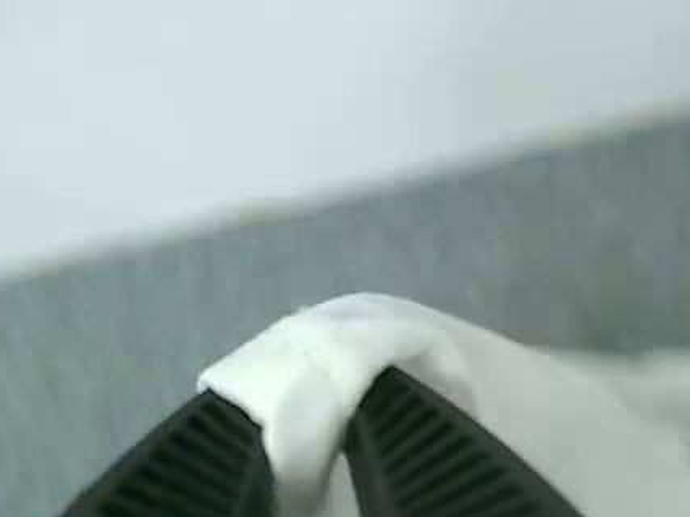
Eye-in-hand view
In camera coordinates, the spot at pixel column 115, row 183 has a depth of 0.488m.
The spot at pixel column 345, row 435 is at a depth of 0.116m.
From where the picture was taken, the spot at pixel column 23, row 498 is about 0.415m away.
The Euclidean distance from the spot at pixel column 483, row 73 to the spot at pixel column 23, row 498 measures 0.364m.
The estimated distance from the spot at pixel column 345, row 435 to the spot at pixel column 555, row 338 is 0.297m.
